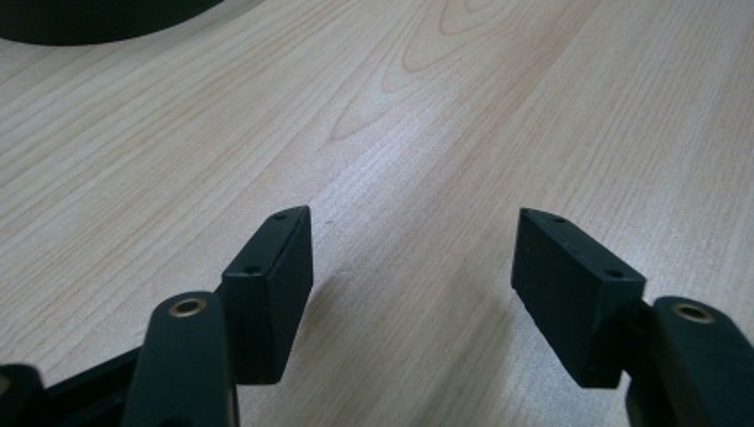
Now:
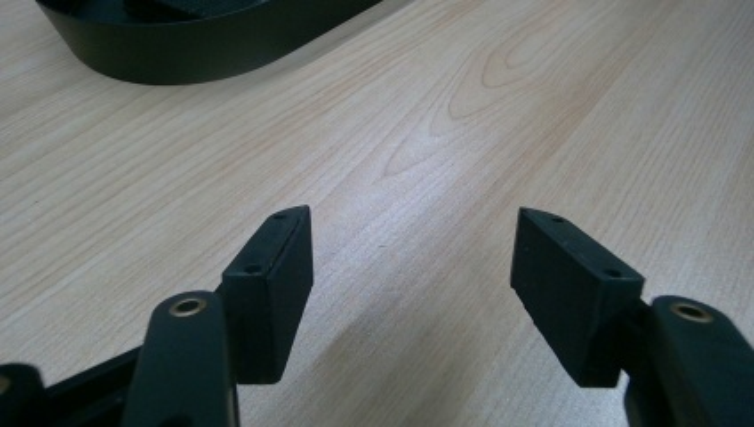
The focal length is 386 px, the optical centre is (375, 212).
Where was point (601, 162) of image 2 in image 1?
[571, 114]
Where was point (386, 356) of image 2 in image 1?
[336, 347]
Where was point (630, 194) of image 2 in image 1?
[602, 148]
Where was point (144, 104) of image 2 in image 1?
[45, 69]
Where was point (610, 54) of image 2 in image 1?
out of view
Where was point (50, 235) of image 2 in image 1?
out of view
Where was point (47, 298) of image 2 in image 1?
out of view
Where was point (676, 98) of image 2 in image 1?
[650, 39]
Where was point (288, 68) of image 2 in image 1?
[219, 21]
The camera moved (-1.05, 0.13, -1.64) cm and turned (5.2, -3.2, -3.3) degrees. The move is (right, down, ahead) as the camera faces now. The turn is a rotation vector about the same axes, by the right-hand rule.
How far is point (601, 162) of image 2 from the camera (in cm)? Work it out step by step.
Match in image 1: (571, 114)
Lens distortion: small
With the camera's turn undone = (571, 114) rotated by (-5.2, 3.2, 3.3) degrees = (600, 160)
Disparity in y = 160 - 162 = -2 px, too small to triangulate
Depth by eye ≈ 16.2 cm
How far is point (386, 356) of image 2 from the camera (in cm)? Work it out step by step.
Match in image 1: (336, 347)
Lens distortion: small
With the camera's turn undone = (336, 347) rotated by (-5.2, 3.2, 3.3) degrees = (348, 385)
Disparity in x = 348 - 386 = -38 px
Pixels from centre = 348 - 375 = -27 px
Depth = (focal length * move right - pixels from centre * move ahead) / disparity = (386 * (-1.05) - (-27) * (-1.64)) / (-38) = (-405.3 - 44.28) / (-38) = -449.58 / (-38) = 11.8 cm
